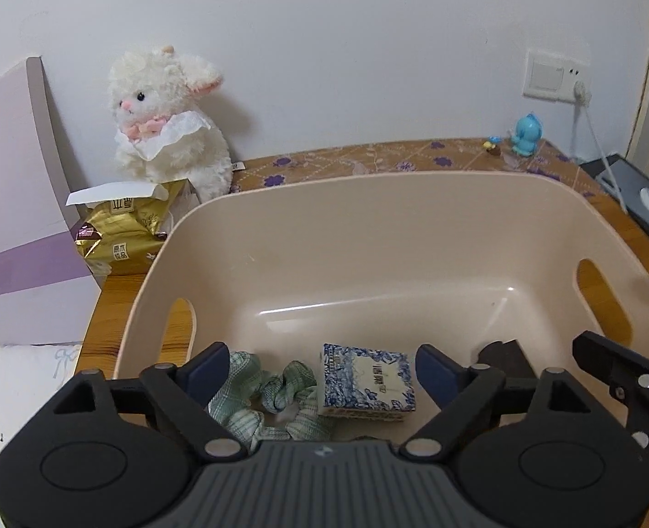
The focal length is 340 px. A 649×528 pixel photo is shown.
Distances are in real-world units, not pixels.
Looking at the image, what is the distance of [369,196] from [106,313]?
300 millimetres

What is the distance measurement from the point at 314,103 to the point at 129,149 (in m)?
0.270

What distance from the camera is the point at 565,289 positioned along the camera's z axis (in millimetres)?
223

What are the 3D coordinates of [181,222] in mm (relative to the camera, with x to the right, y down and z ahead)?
(-94, -28, 210)

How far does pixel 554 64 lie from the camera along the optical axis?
424mm

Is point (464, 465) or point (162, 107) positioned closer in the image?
point (464, 465)

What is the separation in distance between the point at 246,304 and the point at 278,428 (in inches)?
4.42

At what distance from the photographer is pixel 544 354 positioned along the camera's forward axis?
0.236m

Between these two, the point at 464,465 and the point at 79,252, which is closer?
the point at 464,465

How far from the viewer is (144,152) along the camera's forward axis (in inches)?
13.80

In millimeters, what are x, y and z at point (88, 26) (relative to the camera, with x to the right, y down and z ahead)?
(-340, -342, 311)

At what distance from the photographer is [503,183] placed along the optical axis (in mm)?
227

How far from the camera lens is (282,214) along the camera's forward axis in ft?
0.785

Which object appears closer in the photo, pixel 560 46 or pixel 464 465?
pixel 464 465

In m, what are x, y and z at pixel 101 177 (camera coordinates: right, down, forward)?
(-0.386, -0.151, 0.488)

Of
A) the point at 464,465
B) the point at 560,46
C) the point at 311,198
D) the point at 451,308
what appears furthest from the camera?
the point at 560,46

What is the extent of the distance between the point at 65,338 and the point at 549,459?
81.0cm

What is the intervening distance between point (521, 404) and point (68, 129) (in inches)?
25.18

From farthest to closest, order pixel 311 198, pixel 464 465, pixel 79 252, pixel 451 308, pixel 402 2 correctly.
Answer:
pixel 402 2, pixel 79 252, pixel 451 308, pixel 311 198, pixel 464 465

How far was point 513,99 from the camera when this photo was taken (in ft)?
1.581

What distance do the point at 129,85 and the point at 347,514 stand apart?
437mm

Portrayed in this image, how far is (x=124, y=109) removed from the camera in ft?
1.082

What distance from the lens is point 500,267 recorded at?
277mm
